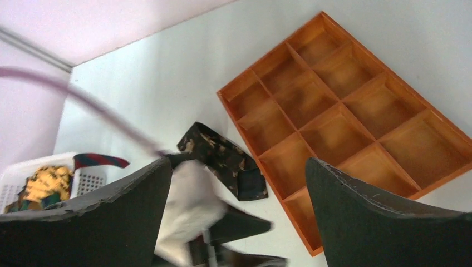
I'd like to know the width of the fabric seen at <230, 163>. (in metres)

About 0.075m.

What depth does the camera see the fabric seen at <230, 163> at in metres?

About 0.478m.

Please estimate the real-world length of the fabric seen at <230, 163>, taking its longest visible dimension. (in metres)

About 0.200m.

